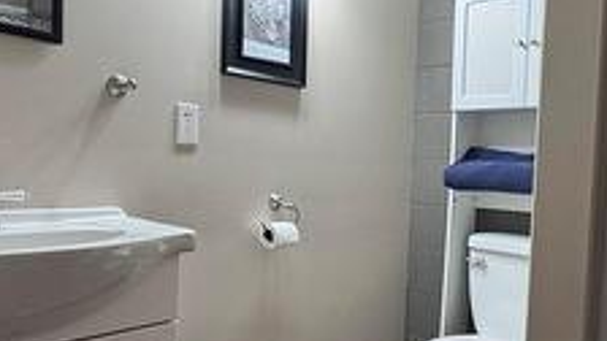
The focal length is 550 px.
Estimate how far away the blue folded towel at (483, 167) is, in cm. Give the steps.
Opposite edges: (445, 168), (534, 172)
True size ≈ 32.5 cm
Size in pixels = √((534 - 445)² + (172 - 168)²) = 89 px
Distance = focal length × true size / size in pixels = 550 × 32.5 / 89 = 200.8 cm
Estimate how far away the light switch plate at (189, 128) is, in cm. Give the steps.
Opposite edges: (188, 101), (187, 149)
True size ≈ 14.5 cm
Size in pixels = √((188 - 187)² + (149 - 101)²) = 48 px
Distance = focal length × true size / size in pixels = 550 × 14.5 / 48 = 166.1 cm
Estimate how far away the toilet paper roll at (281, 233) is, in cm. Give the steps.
Opposite edges: (257, 234), (300, 234)
True size ≈ 14.7 cm
Size in pixels = 300 - 257 = 43 px
Distance = focal length × true size / size in pixels = 550 × 14.7 / 43 = 188.0 cm
